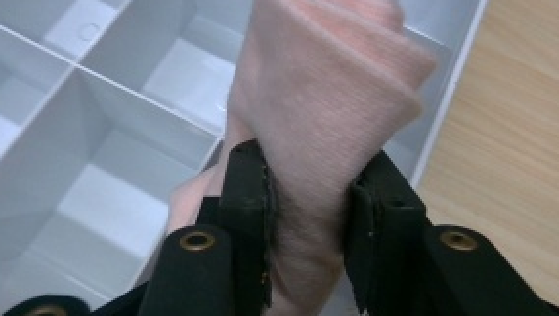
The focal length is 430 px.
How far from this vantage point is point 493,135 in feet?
0.75

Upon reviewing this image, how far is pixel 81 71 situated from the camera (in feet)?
0.52

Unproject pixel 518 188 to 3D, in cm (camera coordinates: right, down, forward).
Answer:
(12.2, 1.5, 21.9)

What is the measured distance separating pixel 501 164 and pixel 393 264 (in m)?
0.18

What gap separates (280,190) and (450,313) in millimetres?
41

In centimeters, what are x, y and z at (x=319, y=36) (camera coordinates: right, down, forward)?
(0.7, -2.2, 7.5)

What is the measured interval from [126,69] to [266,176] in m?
0.13

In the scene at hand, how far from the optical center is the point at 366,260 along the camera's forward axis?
7.9 centimetres

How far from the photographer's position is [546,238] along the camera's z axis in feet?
0.69

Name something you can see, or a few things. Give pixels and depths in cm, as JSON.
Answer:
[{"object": "folded pink cloth", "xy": [323, 98], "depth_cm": 7.9}, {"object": "white divided organizer box", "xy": [0, 110], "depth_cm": 20.1}]

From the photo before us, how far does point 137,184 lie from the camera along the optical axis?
197mm

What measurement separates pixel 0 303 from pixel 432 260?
0.402ft

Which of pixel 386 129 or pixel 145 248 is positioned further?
pixel 145 248

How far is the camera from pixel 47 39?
218 millimetres

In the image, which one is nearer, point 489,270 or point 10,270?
point 489,270

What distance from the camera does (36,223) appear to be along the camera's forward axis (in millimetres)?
179

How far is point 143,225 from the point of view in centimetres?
19.1

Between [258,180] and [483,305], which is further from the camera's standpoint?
[258,180]
